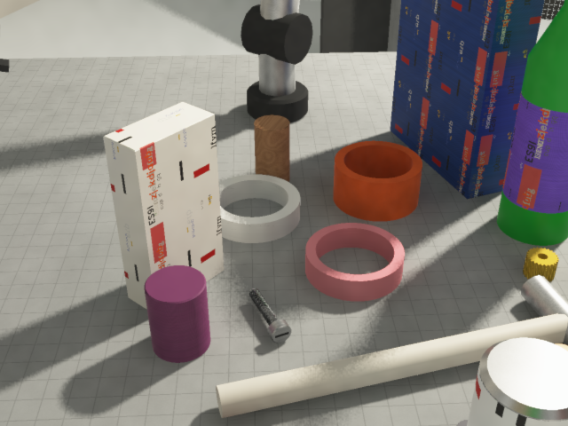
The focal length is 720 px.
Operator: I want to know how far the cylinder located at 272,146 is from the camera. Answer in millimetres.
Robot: Roughly 802 millimetres.
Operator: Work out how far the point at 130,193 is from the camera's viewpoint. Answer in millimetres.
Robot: Roughly 587 millimetres.
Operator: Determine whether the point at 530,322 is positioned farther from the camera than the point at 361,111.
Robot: No.
